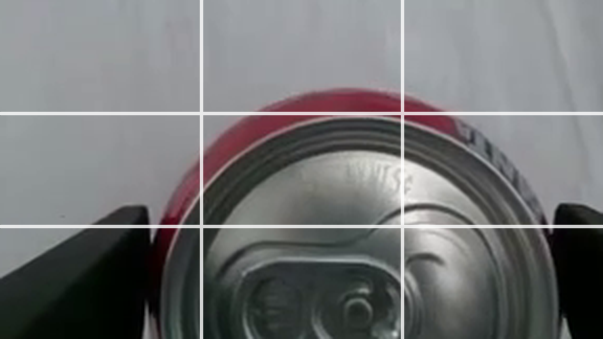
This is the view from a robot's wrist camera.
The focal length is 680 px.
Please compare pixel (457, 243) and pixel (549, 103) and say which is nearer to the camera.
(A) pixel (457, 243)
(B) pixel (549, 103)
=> (A) pixel (457, 243)
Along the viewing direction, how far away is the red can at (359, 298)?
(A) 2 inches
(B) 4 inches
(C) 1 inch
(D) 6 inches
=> (B) 4 inches
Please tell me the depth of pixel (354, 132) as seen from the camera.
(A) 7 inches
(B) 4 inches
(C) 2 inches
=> (B) 4 inches
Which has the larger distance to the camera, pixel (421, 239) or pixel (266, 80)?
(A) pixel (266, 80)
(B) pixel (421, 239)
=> (A) pixel (266, 80)
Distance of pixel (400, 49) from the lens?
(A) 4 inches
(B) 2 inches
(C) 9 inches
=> (C) 9 inches
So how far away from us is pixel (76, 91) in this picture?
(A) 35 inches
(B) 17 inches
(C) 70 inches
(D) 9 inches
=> (D) 9 inches
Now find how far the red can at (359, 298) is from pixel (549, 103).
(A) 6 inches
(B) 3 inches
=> (A) 6 inches
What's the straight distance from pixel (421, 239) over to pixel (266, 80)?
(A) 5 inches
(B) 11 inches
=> (A) 5 inches
